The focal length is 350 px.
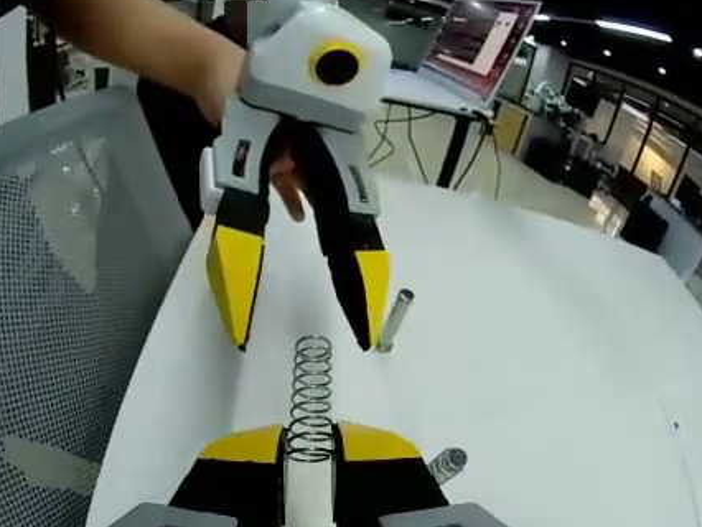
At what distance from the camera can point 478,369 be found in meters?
0.28

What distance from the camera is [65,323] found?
0.562 ft

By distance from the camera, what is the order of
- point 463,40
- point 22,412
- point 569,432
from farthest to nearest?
point 463,40
point 569,432
point 22,412

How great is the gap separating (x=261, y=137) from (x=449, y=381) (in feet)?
0.73

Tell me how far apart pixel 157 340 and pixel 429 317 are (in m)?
0.23

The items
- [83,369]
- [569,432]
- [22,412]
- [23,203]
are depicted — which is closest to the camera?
[22,412]

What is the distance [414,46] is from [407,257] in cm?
529.4

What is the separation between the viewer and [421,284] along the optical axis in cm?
35.6

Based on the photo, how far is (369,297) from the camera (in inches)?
6.47

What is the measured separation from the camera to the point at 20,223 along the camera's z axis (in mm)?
145

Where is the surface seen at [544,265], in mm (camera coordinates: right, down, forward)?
(293, 1, 469)

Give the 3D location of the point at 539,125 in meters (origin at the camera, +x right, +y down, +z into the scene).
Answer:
(2.617, -1.842, 3.984)

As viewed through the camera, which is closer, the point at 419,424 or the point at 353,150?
the point at 353,150

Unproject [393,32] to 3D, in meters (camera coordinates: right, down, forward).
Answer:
(0.759, -3.438, 4.379)

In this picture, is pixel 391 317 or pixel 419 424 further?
pixel 391 317

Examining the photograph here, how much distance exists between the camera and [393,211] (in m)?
0.48

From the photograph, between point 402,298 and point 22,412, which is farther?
point 402,298

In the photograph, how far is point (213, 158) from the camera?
0.15 m

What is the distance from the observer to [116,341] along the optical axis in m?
0.21

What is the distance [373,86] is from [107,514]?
0.28 metres

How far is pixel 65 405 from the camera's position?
154 mm

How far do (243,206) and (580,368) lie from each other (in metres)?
0.37

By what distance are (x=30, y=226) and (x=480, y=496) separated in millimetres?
347
